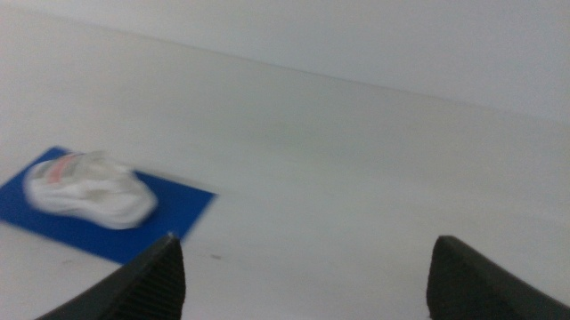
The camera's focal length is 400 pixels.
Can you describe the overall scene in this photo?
A blurry view shows a pale, mostly bare surface with a blue rectangular piece lying at the left and a whitish, lumpy object resting on it. Two dark gripper fingers poke in from the bottom edge.
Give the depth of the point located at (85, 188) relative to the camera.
Estimated at 34.4 cm.
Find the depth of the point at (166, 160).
The point at (166, 160) sits about 44.0 cm away.
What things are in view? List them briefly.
Pale surface, blue rectangle, whitish lumpy object, dark gripper fingers
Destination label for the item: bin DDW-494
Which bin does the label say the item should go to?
The label says it should go to bin DDW-494.
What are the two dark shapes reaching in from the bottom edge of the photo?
They are the fingers of the gripper.
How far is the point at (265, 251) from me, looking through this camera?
Around 35.5 cm.
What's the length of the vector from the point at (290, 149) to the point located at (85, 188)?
Looks like 22.0 cm.
